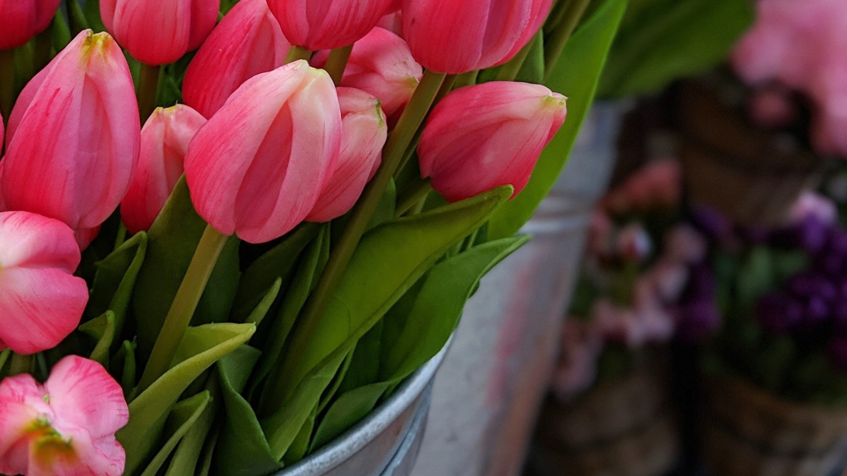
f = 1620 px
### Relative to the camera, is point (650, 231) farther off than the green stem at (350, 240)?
yes

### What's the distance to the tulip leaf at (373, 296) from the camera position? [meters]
0.435

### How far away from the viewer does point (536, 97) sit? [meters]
0.420

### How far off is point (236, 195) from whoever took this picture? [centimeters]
39.8

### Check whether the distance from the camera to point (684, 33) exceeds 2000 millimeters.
no

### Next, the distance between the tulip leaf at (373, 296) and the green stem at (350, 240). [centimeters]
1.6

